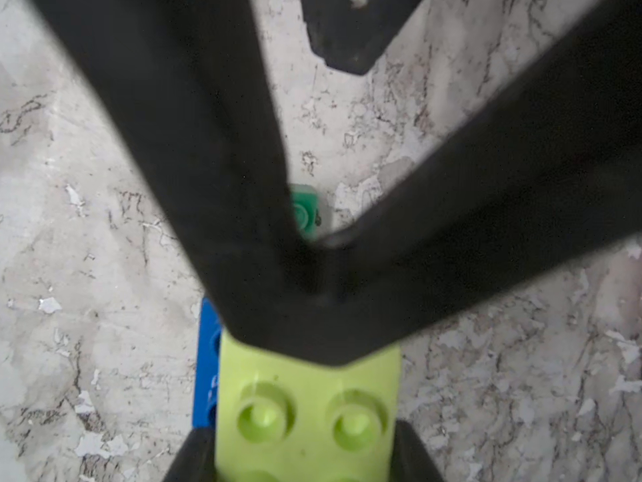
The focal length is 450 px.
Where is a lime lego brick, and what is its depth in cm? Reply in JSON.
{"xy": [281, 472], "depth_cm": 8.3}
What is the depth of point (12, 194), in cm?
17.1
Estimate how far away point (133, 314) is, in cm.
18.1
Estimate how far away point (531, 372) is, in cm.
19.6
